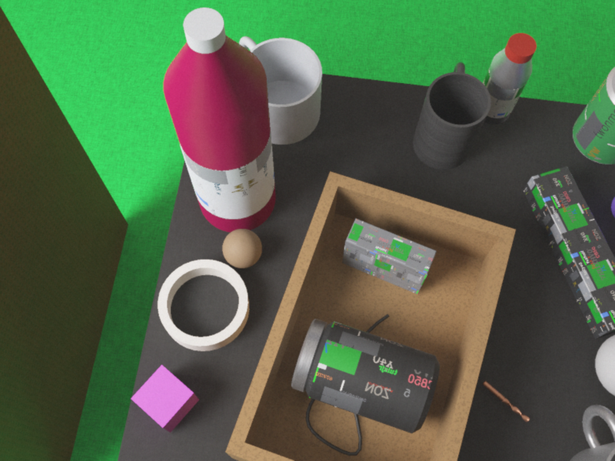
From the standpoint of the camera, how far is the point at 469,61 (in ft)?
5.482

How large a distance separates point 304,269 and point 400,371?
0.137 meters

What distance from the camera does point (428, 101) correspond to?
75.7 cm

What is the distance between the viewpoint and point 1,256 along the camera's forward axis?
3.120 feet

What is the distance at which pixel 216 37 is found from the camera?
530mm

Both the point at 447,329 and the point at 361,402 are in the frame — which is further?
the point at 447,329

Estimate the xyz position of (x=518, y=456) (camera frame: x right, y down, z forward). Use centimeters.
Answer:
(21.2, 22.7, 71.7)

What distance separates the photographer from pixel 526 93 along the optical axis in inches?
64.54

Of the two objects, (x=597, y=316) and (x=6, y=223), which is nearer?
(x=597, y=316)

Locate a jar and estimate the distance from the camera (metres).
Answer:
[367,375], 0.662 metres

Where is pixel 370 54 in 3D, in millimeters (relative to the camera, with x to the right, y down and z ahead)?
(147, -415, 1676)

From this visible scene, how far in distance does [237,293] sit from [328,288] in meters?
0.100

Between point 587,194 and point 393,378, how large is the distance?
0.346 m

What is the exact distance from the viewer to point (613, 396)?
29.14 inches

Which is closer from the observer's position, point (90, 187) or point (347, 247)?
point (347, 247)

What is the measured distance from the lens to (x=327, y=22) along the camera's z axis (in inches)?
67.26

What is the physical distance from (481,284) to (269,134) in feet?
0.898

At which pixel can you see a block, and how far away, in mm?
(165,399), 693 mm

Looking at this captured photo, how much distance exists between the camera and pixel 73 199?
1.180 meters
